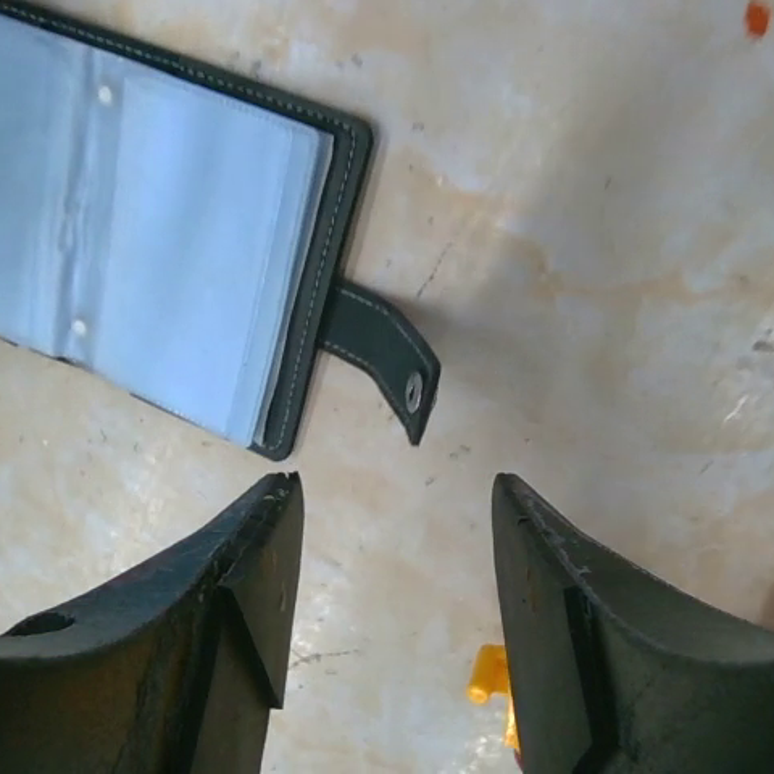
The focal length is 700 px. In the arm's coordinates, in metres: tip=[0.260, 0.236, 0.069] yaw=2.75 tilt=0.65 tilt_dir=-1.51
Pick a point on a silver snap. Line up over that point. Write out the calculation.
Silver snap: at (413, 382)
Where the gripper would land: (453, 413)
Gap right in the picture: about -0.003 m
Gap up in the picture: about 0.016 m
Picture right, in the arm's axes = (cos(yaw), sin(yaw)) = (cos(2.75), sin(2.75)) = (-0.924, 0.382)
Picture up, in the arm's axes = (-sin(yaw), cos(yaw)) = (-0.382, -0.924)
Move = gap right * picture right + gap up * picture up = -0.003 * (-0.924, 0.382) + 0.016 * (-0.382, -0.924) = (-0.003, -0.016) m
Goal = tip + move = (0.260, 0.236) + (-0.003, -0.016) = (0.257, 0.220) m
Length of the move = sqrt((-0.003)^2 + (-0.016)^2) = 0.016 m
Lined up before moving (within 0.02 m)? 0.016 < 0.02, so yes
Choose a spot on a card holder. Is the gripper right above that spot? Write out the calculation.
Card holder: at (128, 189)
Where the gripper would land: (453, 413)
Gap right in the picture: about -0.095 m
Gap up in the picture: about 0.059 m
Picture right, in the arm's axes = (cos(yaw), sin(yaw)) = (cos(2.75), sin(2.75)) = (-0.924, 0.382)
Picture up, in the arm's axes = (-sin(yaw), cos(yaw)) = (-0.382, -0.924)
Move = gap right * picture right + gap up * picture up = -0.095 * (-0.924, 0.382) + 0.059 * (-0.382, -0.924) = (0.065, -0.091) m
Goal = tip + move = (0.260, 0.236) + (0.065, -0.091) = (0.325, 0.145) m
Length of the move = sqrt(0.065^2 + (-0.091)^2) = 0.112 m
Lined up (within 0.02 m)? 0.112 >= 0.02, so no
